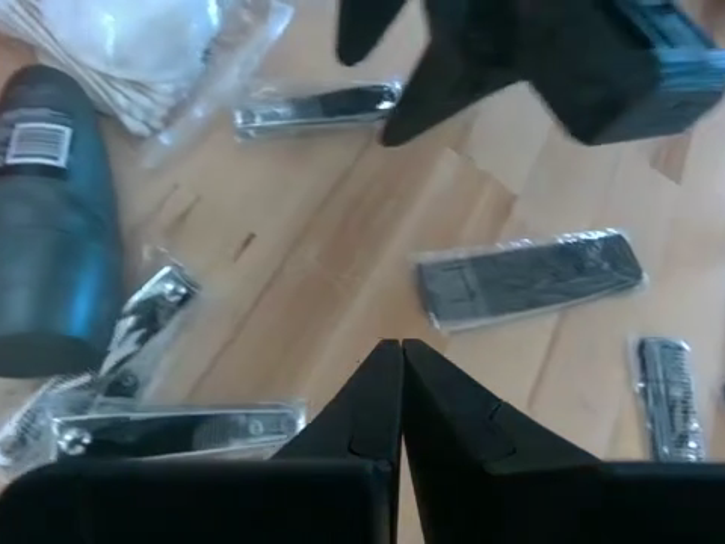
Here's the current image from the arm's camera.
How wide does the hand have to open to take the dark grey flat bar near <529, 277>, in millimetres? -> 37mm
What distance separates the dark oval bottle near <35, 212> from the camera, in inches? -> 5.6in
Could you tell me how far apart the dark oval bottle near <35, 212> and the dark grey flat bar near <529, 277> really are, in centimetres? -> 20.0cm
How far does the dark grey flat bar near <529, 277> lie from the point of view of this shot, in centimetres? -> 23.5cm
